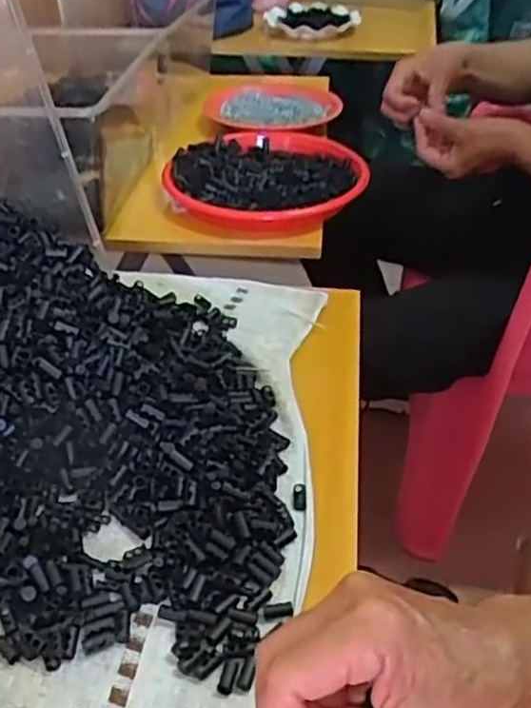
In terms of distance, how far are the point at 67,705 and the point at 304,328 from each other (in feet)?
1.279

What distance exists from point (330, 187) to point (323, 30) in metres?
0.701

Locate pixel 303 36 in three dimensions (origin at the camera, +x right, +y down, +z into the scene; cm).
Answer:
(6.6, -59.3, 143.3)

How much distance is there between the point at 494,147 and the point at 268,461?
0.535 m

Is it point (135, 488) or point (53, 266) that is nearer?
point (135, 488)

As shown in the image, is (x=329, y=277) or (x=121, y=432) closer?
(x=121, y=432)

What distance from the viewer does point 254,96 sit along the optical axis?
1082mm

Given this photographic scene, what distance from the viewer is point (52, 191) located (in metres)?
0.819

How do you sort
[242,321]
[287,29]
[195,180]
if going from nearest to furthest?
[242,321] → [195,180] → [287,29]

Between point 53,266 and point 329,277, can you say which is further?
point 329,277

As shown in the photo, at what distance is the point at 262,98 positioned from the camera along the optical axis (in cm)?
108.9

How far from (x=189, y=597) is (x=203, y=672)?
4.9 cm

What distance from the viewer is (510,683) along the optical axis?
10.86 inches

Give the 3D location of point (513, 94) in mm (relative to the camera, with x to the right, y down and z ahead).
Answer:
(345, -360, 1081)

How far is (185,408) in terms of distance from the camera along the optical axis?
0.530 metres

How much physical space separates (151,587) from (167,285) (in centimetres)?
35.6

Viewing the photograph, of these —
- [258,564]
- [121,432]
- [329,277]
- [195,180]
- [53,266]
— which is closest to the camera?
[258,564]

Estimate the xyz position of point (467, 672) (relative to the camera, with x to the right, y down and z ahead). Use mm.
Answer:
(77, 122, 271)

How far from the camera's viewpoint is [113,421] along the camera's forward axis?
518 mm

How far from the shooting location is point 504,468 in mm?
996

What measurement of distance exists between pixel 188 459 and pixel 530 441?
62.8cm

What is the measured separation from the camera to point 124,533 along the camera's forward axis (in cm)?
47.1

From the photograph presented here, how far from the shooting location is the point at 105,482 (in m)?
0.496
